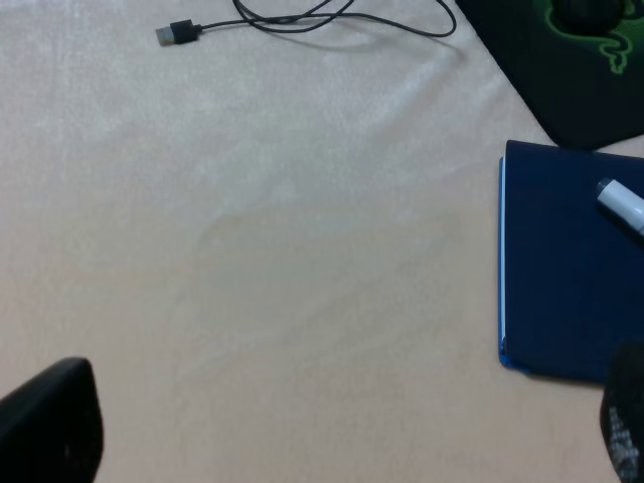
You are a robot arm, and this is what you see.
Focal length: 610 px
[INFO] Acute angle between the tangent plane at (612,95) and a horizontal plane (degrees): 0
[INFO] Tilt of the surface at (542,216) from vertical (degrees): 89
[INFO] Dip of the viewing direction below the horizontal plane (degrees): 60
